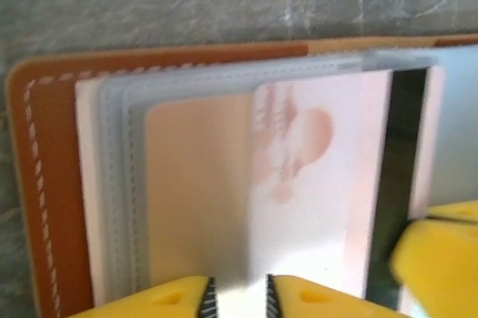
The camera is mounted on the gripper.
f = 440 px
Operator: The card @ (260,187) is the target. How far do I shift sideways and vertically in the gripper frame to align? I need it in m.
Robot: It's 0.004m right and 0.023m up.
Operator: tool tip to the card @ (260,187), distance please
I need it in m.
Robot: Around 0.024m, I'd say.
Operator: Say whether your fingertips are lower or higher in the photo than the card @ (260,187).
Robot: The fingertips are lower in the photo.
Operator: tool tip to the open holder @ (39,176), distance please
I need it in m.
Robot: Around 0.048m, I'd say.
